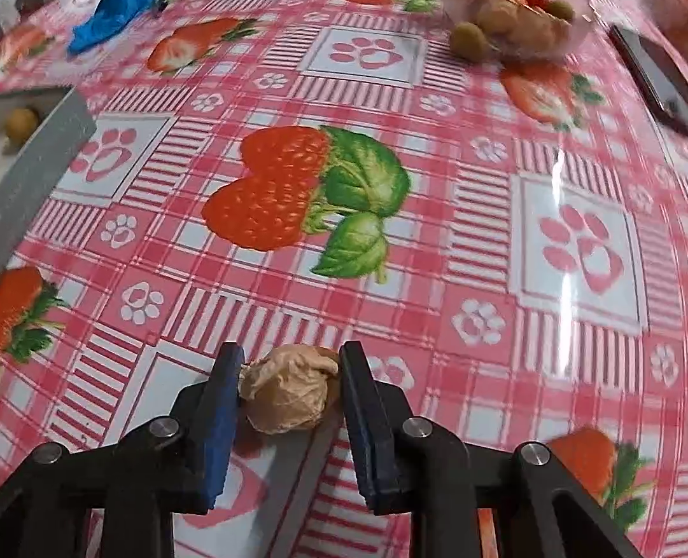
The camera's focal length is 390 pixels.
Q: Please report the distance between the lens and point (378, 483). Answer in centimeters.
A: 7.2
Q: Determine the distance from point (378, 483) to point (70, 154). Answer in centimeters.
A: 22.9
Q: i need the depth for point (287, 234)
Answer in centimeters.
A: 15.7
Q: dist point (26, 334) to point (617, 145)? Answer in centimeters.
A: 33.2
Q: In this picture, how far from the camera is point (324, 535)? Answer in centimeters.
A: 10.4
Q: Which is at less depth: point (26, 334) or point (70, 154)?
A: point (26, 334)
